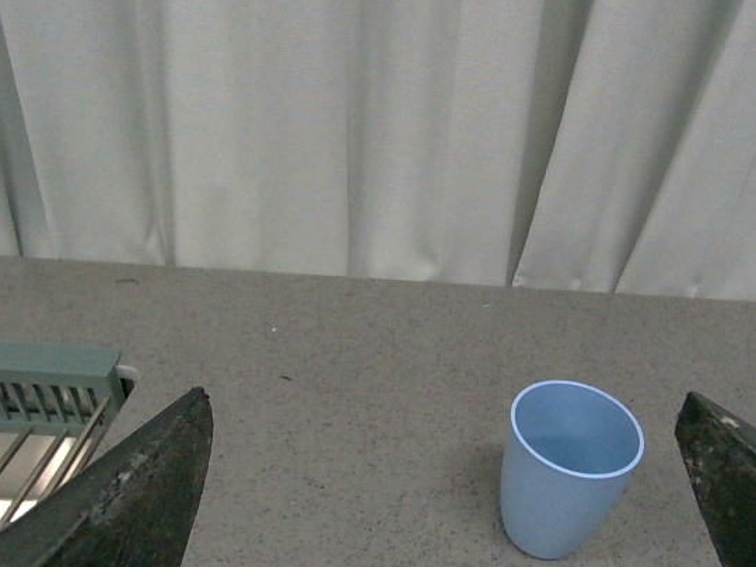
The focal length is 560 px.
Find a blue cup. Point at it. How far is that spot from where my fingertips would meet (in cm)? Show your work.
Where the fingertips would meet: at (444, 409), depth ≈ 10.2 cm
Blue cup: at (574, 448), depth ≈ 38.3 cm
Ahead = object depth - fingertip depth = 38.3 - 10.2 = 28.1 cm
Right of the fingertips ≈ 11.8 cm
Down from the fingertips ≈ 7.9 cm
Straight-line distance = sqrt(ahead^2 + right^2 + down^2) = sqrt(28.1^2 + 11.8^2 + 7.9^2) = 31.5 cm
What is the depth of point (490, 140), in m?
0.561
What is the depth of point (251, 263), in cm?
66.3
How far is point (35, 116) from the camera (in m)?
0.563
